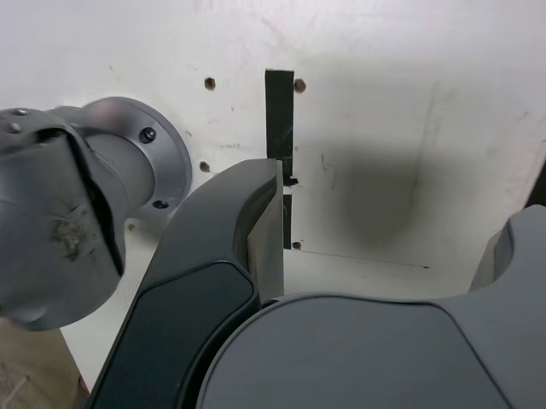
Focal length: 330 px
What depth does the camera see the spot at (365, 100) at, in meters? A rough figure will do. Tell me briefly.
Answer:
From the viewpoint of this photo, the spot at (365, 100) is 0.23 meters away.
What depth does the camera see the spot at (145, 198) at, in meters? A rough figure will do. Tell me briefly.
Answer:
From the viewpoint of this photo, the spot at (145, 198) is 0.28 meters away.
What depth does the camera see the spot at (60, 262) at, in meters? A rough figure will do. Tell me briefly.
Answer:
From the viewpoint of this photo, the spot at (60, 262) is 0.19 meters away.
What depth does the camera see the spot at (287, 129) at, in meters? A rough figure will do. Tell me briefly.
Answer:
From the viewpoint of this photo, the spot at (287, 129) is 0.25 meters away.
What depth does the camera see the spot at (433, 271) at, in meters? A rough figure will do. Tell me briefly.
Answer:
From the viewpoint of this photo, the spot at (433, 271) is 0.28 meters away.
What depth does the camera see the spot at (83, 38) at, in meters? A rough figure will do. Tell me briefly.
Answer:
From the viewpoint of this photo, the spot at (83, 38) is 0.25 meters away.
